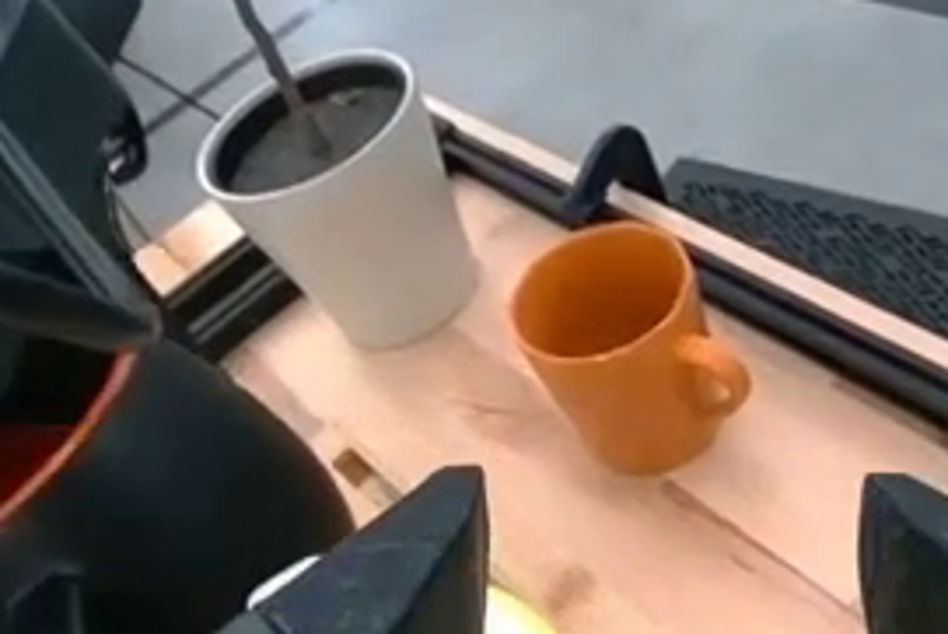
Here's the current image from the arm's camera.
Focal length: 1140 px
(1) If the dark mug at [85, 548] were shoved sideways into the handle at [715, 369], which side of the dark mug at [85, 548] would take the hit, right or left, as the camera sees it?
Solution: right
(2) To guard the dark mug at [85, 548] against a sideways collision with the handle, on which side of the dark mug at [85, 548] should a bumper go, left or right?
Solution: right
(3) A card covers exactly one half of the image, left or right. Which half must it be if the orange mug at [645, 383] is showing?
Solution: left
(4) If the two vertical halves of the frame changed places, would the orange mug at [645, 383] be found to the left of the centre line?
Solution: yes
